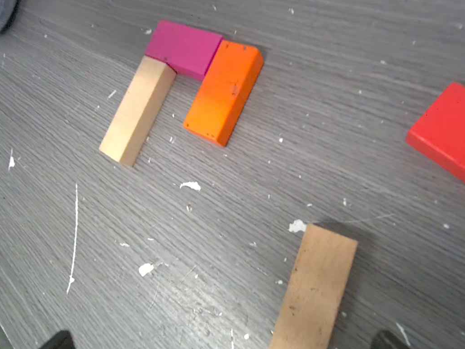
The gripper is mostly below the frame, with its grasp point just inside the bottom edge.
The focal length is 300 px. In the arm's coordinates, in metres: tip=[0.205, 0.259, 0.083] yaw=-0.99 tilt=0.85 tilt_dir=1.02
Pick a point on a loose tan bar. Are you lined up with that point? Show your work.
Loose tan bar: pixel (311, 317)
Going straight down, the gripper lands at: (283, 317)
Error right in the image ≈ 0.014 m
Error up in the image ≈ 0.001 m
Image right, in the arm's axes = (cos(yaw), sin(yaw)) = (cos(-0.99), sin(-0.99)) = (0.549, -0.836)
Image up, in the arm's axes = (-sin(yaw), cos(yaw)) = (0.836, 0.549)
Move = error right · image right + error up · image up = 0.014 · (0.549, -0.836) + 0.001 · (0.836, 0.549) = (0.009, -0.011) m
New position = tip + move = (0.205, 0.259) + (0.009, -0.011) = (0.214, 0.248) m
Length of the move = √(0.009² + (-0.011)²) = 0.014 m
Lined up (within 0.02 m)? 0.014 < 0.02, so yes
